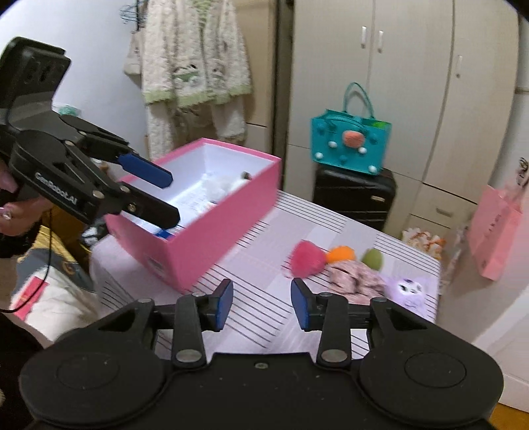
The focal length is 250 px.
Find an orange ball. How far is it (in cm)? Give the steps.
Pixel: (341, 254)
Endpoints: (325, 256), (354, 251)
Size in the image = √((354 - 325)² + (256 - 251)²) = 29 px
True size ≈ 4.6 cm
Distance = focal length × true size / size in the image = 250 × 4.6 / 29 = 39.7 cm
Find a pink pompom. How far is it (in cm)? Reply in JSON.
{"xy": [306, 258], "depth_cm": 35.9}
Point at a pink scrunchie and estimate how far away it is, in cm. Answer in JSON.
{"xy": [354, 281], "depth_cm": 32.5}
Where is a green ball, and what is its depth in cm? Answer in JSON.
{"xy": [373, 258], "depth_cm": 35.9}
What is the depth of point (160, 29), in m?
0.659
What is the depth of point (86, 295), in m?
0.692
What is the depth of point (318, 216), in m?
0.491
